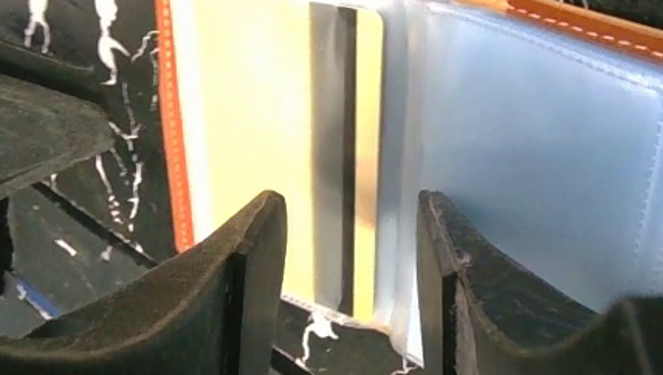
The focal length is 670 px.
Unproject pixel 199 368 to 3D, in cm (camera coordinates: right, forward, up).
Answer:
(-1.6, 8.4, -2.1)

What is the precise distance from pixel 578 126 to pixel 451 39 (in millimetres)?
32

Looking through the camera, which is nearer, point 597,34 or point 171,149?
point 597,34

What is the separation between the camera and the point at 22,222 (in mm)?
305

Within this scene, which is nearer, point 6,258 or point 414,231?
point 414,231

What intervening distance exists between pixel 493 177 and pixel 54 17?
159mm

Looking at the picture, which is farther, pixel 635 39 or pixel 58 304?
pixel 58 304

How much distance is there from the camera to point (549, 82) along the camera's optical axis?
123mm

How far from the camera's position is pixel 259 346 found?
124 mm

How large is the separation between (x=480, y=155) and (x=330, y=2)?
0.048m

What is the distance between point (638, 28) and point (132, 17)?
0.144 metres

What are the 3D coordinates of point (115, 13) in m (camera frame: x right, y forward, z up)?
(-0.065, 0.205, 0.053)

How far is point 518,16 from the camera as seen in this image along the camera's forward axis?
0.132m

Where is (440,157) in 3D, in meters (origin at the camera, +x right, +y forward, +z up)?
(0.025, 0.149, 0.007)

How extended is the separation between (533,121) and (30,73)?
131 millimetres

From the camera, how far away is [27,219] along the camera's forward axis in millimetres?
302

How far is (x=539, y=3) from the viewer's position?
129 mm

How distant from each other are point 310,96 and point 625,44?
0.244 feet

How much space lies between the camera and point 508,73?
0.128 meters

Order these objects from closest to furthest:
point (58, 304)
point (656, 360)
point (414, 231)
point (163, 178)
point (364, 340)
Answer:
1. point (656, 360)
2. point (414, 231)
3. point (364, 340)
4. point (163, 178)
5. point (58, 304)

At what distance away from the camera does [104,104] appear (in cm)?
22.8

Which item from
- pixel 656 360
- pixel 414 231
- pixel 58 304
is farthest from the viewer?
pixel 58 304

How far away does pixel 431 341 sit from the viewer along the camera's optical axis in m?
0.123
